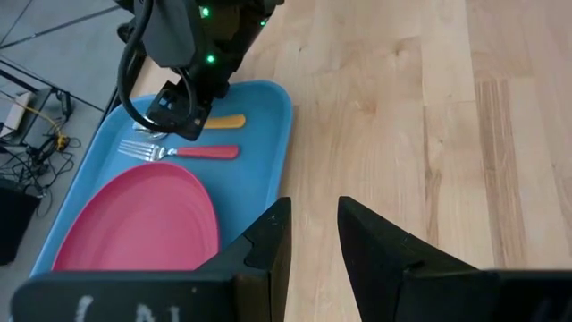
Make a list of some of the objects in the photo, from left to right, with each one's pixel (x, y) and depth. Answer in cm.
- black box: [17, 207], 203.2 cm
- fork with red handle: [146, 151], 43.8 cm
- pink plate: [151, 216], 37.4 cm
- blue tray: [240, 189], 34.1 cm

